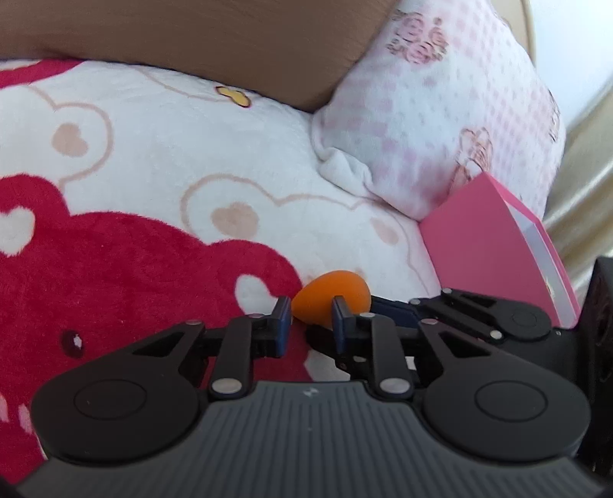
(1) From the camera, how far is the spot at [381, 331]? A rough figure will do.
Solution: 0.09m
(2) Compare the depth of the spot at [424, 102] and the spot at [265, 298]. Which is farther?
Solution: the spot at [424, 102]
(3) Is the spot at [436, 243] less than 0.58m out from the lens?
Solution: yes
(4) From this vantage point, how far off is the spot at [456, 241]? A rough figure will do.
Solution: 0.29m
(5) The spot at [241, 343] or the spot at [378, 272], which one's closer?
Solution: the spot at [241, 343]
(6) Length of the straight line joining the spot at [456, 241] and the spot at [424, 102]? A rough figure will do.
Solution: 0.16m
